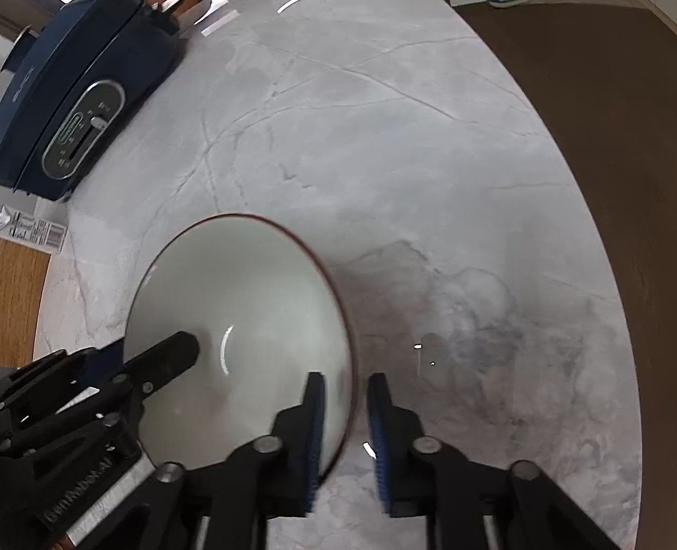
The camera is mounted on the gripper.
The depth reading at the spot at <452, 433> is five inches.
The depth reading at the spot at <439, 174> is six inches.
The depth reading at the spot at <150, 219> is ten inches.
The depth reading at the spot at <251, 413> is six inches.
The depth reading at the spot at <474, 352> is five inches.
